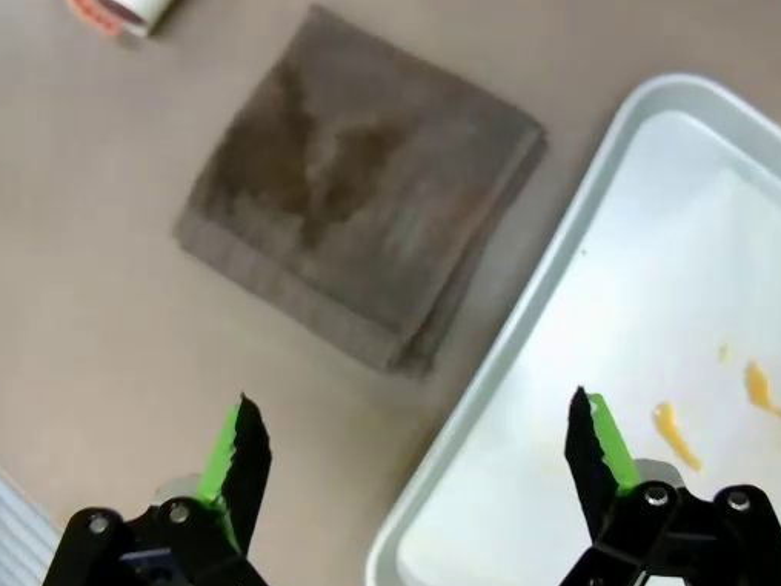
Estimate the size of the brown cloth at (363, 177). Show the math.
Actual size ≈ 17.0 cm
Edges: (293, 317), (424, 60)
Size in pixels = √((424 − 293)² + (317 − 60)²) = 288 px
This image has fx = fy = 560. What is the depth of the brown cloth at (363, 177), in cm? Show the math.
Depth = focal length × actual size / size in pixels = 560 × 17.0 / 288 = 33.1 cm
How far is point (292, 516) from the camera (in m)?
0.316
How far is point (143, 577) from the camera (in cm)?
8.3
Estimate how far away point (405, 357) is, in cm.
30.5
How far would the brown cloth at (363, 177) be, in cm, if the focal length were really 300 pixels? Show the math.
Depth = focal length × actual size / size in pixels = 300 × 17.0 / 288 = 17.7 cm
